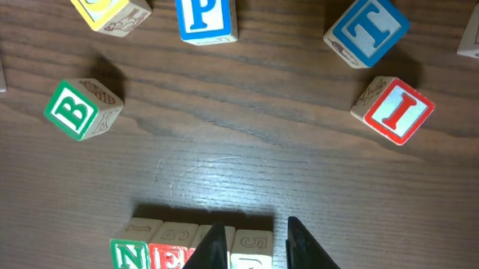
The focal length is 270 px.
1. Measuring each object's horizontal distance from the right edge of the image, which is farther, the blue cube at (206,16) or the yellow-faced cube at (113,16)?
the yellow-faced cube
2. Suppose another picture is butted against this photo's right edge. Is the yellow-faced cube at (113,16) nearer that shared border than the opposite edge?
no
